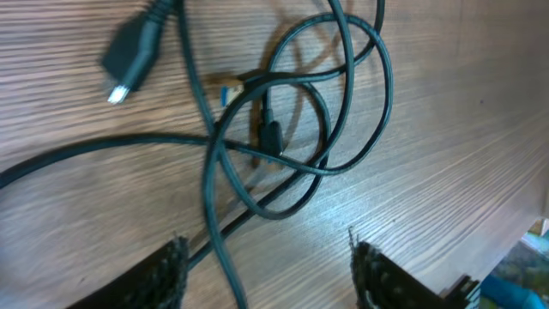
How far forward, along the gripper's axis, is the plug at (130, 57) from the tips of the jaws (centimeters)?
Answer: 5.5
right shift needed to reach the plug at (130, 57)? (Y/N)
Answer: N
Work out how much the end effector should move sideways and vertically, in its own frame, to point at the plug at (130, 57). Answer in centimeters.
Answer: left 6.2 / up 5.8
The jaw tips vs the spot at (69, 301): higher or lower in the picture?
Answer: higher
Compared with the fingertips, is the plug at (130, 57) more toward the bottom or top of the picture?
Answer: top
